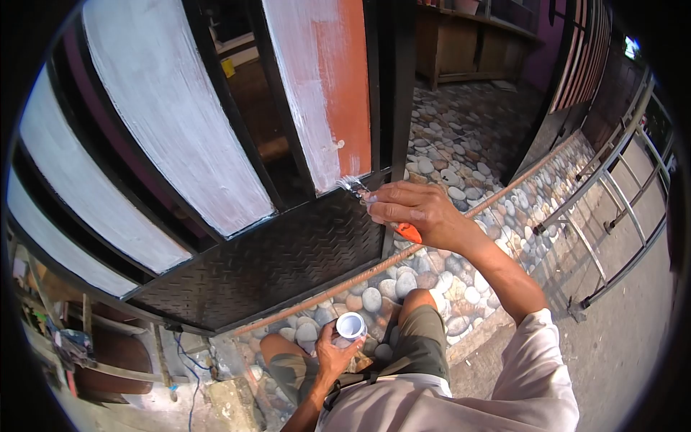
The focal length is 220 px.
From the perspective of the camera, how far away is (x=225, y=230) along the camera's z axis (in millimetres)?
310

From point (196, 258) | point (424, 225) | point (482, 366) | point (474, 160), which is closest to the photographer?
point (424, 225)

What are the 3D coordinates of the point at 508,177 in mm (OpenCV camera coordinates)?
(813, -222, 886)

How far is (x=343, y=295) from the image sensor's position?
74.6 centimetres

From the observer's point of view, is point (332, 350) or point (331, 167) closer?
point (331, 167)

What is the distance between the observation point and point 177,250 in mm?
283

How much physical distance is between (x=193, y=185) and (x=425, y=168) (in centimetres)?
98.0

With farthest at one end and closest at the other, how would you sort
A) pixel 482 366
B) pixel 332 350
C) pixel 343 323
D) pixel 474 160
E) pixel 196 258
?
pixel 474 160, pixel 482 366, pixel 343 323, pixel 332 350, pixel 196 258

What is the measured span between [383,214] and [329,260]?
1.180 ft

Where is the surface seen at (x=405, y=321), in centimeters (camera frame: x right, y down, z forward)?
(17.6, 29.9, 59.8)

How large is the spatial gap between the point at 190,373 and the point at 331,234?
1026 mm

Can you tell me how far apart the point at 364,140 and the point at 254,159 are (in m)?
0.154

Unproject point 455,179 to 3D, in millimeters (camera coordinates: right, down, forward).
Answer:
(509, -194, 942)

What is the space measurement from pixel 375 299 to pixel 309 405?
1.510 ft

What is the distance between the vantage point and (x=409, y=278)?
0.761 metres

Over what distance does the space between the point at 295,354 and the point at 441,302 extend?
54.0cm

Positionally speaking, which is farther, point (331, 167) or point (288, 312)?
point (288, 312)

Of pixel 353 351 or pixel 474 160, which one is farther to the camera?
pixel 474 160

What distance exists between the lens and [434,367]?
45.0 centimetres

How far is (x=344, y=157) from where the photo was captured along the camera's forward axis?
31.3 centimetres

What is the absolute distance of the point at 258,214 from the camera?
32.5cm

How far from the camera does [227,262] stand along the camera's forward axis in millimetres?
369

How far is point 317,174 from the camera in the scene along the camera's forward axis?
12.46 inches
